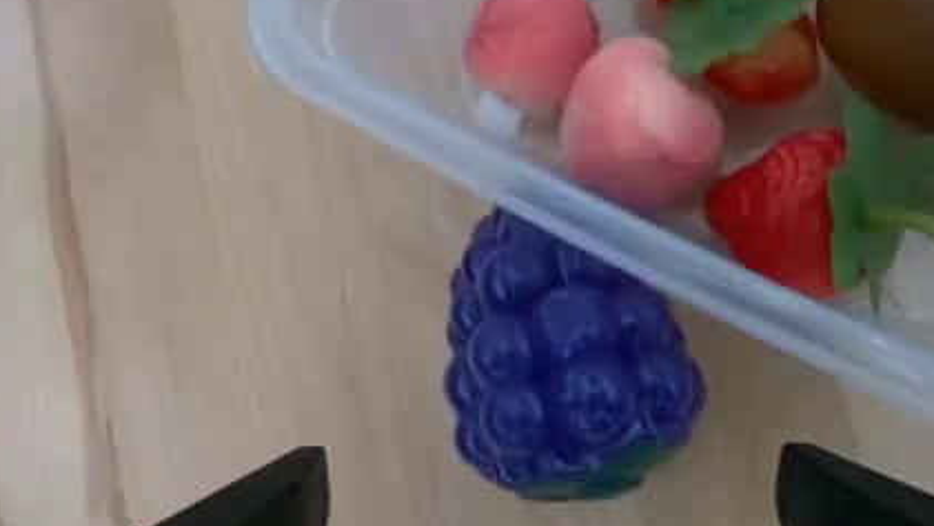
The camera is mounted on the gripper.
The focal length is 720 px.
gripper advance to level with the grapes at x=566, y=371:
0.017 m
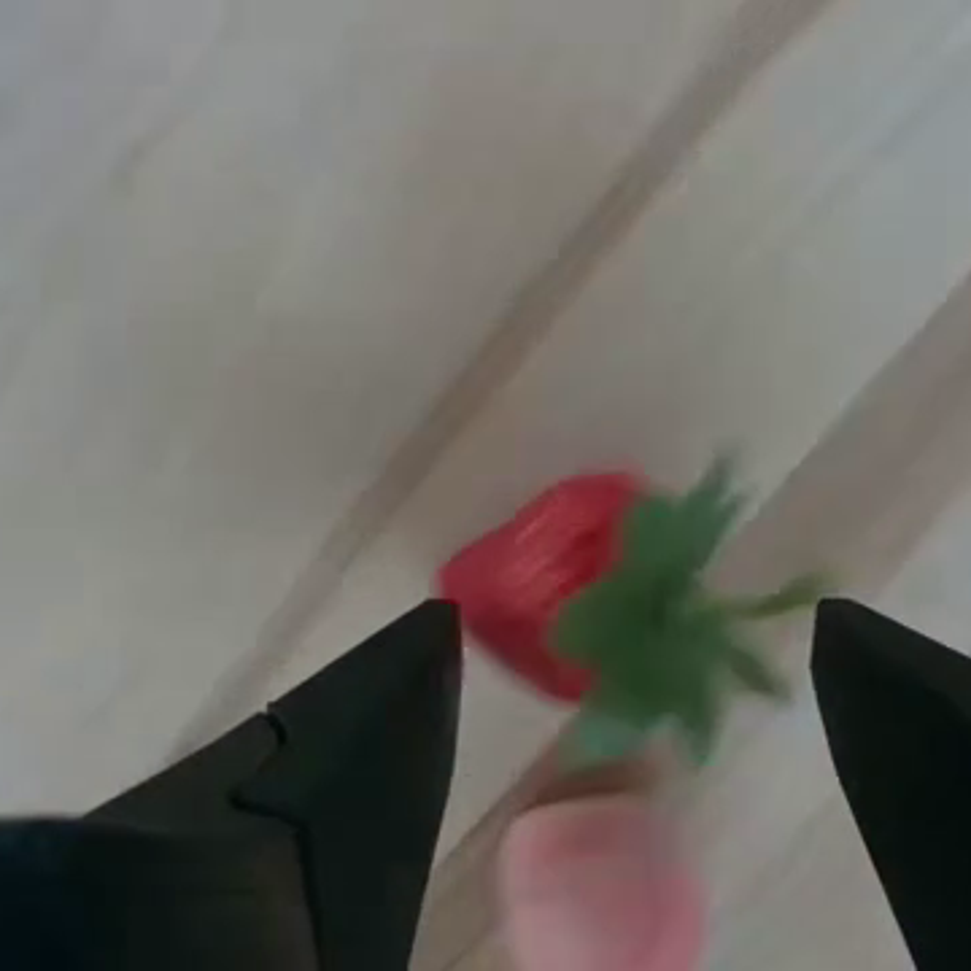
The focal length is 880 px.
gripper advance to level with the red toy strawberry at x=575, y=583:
0.015 m
